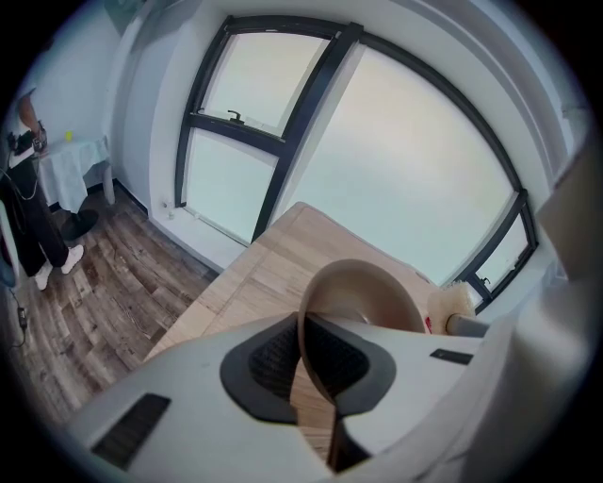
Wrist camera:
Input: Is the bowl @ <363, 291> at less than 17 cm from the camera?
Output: yes
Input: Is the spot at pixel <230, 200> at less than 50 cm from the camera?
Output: no
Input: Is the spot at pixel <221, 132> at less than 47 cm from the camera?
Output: no
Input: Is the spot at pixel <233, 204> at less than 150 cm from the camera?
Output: yes
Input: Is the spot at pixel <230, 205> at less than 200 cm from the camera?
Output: yes
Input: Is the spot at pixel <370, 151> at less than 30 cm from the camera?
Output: no
